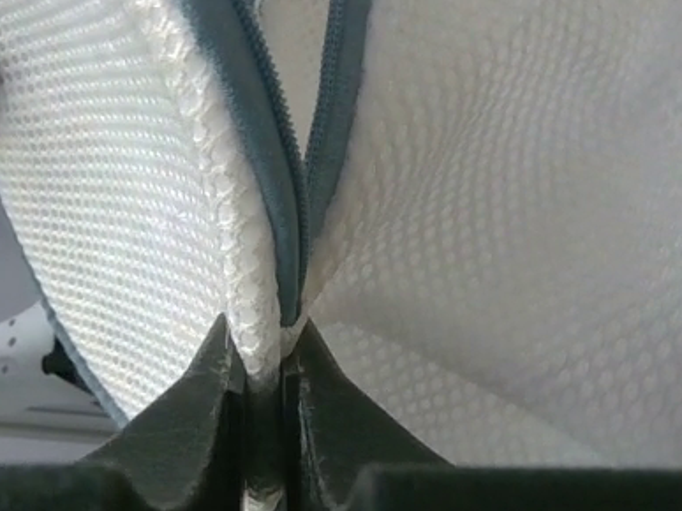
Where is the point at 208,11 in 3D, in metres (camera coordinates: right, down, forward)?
(-0.018, -0.034, 0.104)

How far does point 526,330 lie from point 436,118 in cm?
4.6

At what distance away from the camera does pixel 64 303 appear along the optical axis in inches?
7.68

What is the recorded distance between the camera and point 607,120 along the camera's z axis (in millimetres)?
170

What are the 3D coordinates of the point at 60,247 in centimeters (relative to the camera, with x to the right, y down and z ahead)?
(-7.2, -0.2, 19.0)

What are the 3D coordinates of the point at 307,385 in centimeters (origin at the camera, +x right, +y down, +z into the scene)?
(-0.5, 1.7, 10.3)

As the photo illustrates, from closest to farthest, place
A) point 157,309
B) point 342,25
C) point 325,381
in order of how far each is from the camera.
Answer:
point 325,381 → point 342,25 → point 157,309

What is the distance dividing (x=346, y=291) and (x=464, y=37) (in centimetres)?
5.4

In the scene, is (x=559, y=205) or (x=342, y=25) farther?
(x=559, y=205)

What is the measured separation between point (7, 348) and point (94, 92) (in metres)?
0.38

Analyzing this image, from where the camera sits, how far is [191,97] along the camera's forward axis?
0.10m

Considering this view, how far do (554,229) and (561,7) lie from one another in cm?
4.6

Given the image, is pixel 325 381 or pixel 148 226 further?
pixel 148 226

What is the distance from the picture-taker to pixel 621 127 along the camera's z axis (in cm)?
17.1

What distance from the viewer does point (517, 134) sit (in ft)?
0.52

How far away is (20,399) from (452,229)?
1.401 ft

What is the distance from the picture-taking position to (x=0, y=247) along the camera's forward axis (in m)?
0.72

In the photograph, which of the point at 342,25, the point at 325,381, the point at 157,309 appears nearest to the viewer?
the point at 325,381

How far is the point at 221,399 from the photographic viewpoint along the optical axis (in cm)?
9.6

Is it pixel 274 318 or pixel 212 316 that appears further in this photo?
pixel 212 316

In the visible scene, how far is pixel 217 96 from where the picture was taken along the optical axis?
10.4 centimetres

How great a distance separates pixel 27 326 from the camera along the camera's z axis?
1.591ft

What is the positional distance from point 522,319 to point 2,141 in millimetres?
143
